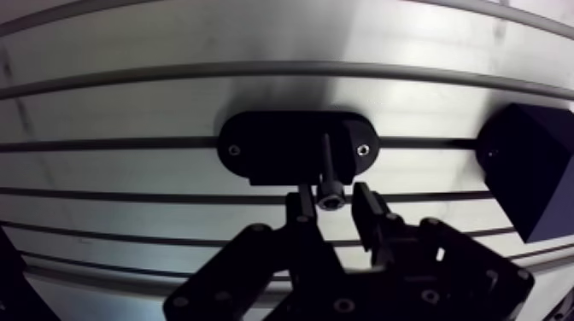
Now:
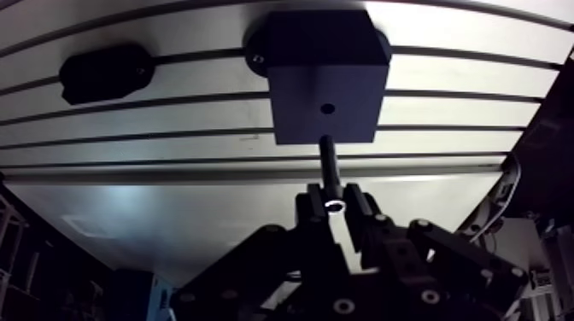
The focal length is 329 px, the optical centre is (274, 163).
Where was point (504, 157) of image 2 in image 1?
out of view
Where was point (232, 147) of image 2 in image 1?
hidden
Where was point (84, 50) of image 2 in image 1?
[279, 106]
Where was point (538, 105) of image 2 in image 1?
out of view
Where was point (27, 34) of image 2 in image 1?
[182, 55]
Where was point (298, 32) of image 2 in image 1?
[555, 125]
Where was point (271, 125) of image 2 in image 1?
hidden
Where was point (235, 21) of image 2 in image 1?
[482, 108]
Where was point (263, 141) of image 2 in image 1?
hidden
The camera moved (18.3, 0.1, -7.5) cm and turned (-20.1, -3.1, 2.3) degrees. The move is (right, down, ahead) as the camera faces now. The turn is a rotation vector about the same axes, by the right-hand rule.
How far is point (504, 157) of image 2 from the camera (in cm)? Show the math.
In image 1: out of view, so can't triangulate
Depth by eye ~ 36.4 cm
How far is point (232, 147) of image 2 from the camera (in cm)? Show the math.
In image 1: hidden, so can't triangulate
Depth by eye ~ 36.5 cm
